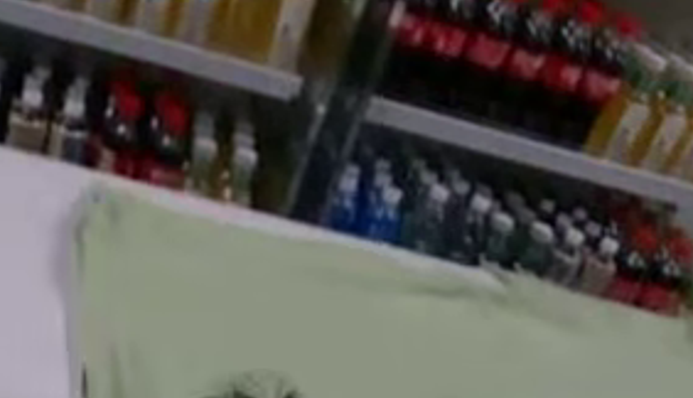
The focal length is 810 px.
<question>What's the camera depth reading for point <313, 175> in m? Roughly is fine.</question>
<answer>1.3</answer>
<question>What's the camera depth reading for point <33, 87> in m? Roughly is fine.</question>
<answer>1.3</answer>
<question>What's the camera depth reading for point <630, 160> in m? Roughly is fine.</question>
<answer>1.5</answer>
<question>What's the camera depth reading for point <148, 168> in m? Roughly is fine.</question>
<answer>1.3</answer>
